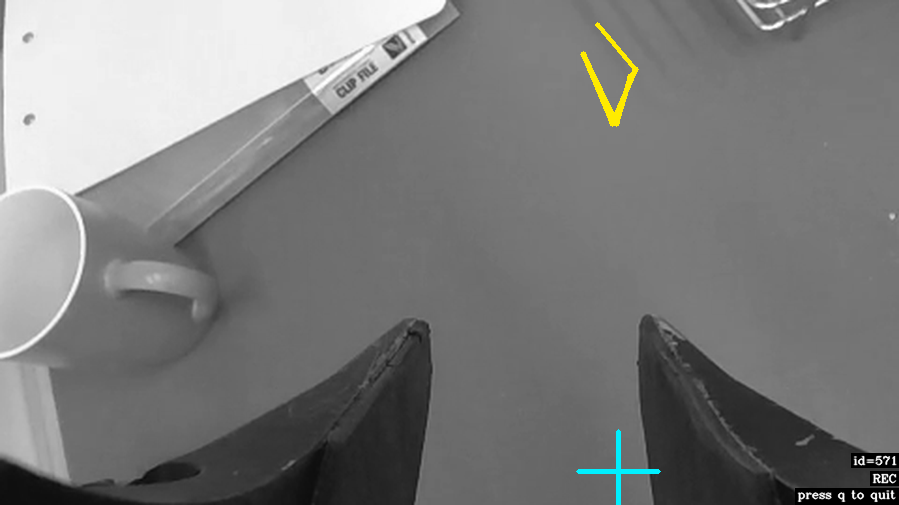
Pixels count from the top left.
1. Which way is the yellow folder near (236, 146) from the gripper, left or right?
left
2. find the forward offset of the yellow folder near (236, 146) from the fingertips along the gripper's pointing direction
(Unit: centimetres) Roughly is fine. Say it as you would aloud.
twenty-three centimetres
